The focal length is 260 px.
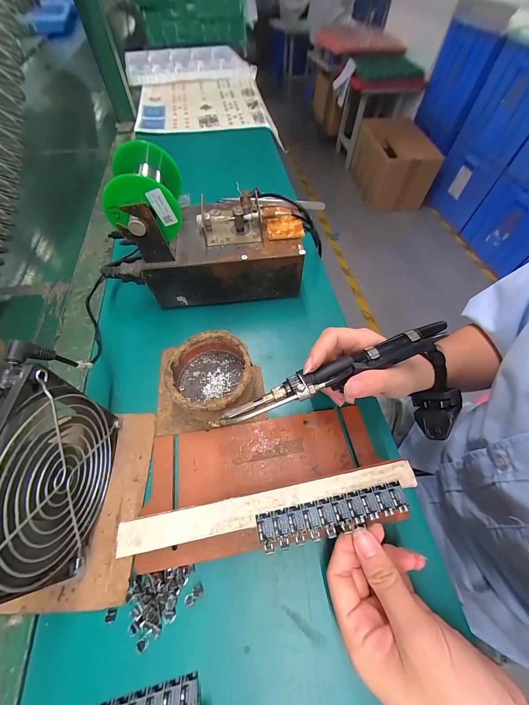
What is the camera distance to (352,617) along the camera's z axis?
0.528ft

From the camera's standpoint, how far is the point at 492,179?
4.631ft

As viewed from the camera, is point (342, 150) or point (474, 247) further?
point (342, 150)

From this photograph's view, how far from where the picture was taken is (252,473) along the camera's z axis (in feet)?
0.759

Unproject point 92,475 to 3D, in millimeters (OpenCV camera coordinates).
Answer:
(-137, 98, 208)

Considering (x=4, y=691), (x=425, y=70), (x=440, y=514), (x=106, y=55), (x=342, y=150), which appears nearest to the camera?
(x=4, y=691)

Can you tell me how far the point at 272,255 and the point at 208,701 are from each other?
1.156ft

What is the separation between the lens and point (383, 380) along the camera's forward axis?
203 millimetres

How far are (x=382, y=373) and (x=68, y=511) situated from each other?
0.249 meters

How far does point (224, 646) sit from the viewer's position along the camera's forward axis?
0.181m

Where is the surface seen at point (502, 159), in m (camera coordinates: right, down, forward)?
(1.236, -1.002, 1.356)

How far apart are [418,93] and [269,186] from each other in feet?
6.729

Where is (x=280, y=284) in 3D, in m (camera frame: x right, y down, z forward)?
(0.020, -0.084, 0.322)

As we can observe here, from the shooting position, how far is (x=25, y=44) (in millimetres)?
1031

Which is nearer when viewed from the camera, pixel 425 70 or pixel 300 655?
pixel 300 655

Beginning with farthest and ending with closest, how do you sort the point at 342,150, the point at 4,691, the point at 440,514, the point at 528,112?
the point at 342,150 → the point at 528,112 → the point at 440,514 → the point at 4,691

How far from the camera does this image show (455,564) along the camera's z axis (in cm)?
29.9

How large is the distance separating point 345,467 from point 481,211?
6.330ft

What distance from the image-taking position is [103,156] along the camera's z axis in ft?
1.877

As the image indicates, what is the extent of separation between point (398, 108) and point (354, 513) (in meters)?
2.626

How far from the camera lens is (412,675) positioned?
0.132 m

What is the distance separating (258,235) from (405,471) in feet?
0.897

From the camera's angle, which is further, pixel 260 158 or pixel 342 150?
pixel 342 150
